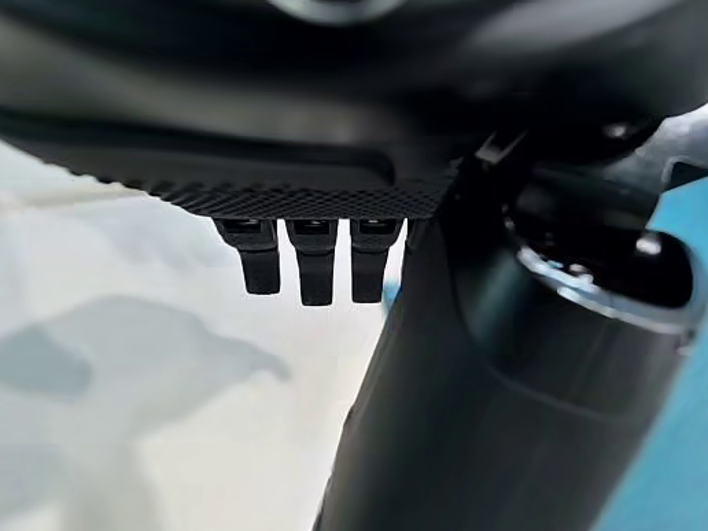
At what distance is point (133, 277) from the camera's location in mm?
233

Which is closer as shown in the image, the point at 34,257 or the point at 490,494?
the point at 490,494

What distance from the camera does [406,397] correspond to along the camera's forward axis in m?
0.069

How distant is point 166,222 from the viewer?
0.827 feet

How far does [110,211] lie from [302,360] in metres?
0.152

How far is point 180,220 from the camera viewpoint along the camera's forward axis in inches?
10.16

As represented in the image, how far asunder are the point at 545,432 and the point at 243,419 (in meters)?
0.233

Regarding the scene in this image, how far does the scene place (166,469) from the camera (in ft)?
0.736

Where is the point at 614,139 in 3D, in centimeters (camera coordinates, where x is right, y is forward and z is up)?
(3.7, 5.8, 1.8)

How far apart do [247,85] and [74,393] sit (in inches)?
8.43

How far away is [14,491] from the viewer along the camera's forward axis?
0.182 meters

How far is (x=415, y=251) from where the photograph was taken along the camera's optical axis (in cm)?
7.2

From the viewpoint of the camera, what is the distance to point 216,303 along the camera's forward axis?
0.861 feet

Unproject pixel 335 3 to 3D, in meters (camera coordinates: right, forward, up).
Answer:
(-0.002, 0.044, 0.028)

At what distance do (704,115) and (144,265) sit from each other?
0.248 m

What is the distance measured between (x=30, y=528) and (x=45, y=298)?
102mm

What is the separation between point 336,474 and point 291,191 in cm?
6.1

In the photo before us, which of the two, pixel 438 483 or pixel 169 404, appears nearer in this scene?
pixel 438 483

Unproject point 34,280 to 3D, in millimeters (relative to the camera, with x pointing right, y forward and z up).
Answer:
(-154, 203, -7)

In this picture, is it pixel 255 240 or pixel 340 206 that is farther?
pixel 255 240

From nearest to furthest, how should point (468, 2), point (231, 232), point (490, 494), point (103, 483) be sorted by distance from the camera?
point (468, 2) < point (490, 494) < point (231, 232) < point (103, 483)

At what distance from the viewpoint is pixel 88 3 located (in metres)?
0.043

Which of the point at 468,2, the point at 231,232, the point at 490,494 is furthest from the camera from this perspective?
the point at 231,232
